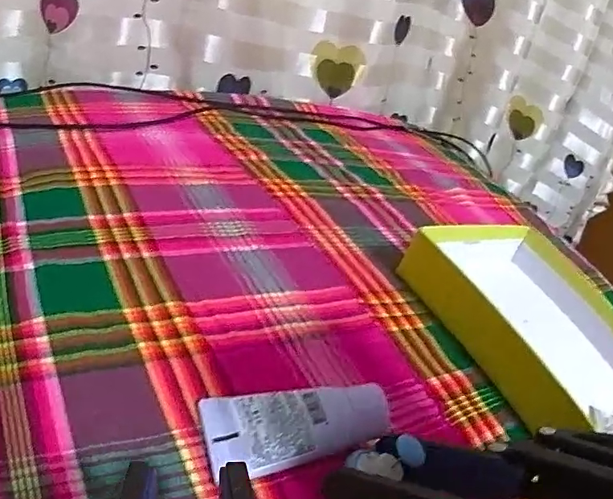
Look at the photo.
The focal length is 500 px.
Question: what depth is pixel <543, 18> at
Answer: About 70.5 cm.

Question: Tell me how far into the scene pixel <95, 99> sits, measured from the camera.
Answer: About 42.8 cm.

Question: Which object, pixel <208, 142> or pixel <276, 18>, has more distance to the camera?
Answer: Pixel <276, 18>.

Question: Need depth of pixel <394, 458> from the camera.
Answer: About 16.5 cm.

Question: Along the viewing direction, how far away is pixel <17, 120>?
Answer: About 35.5 cm.

Question: At what distance from the camera does pixel <604, 249> appear?
Answer: About 104.6 cm.

Question: how far is it pixel <543, 18> to pixel <208, 142>
Answer: About 65.6 cm.

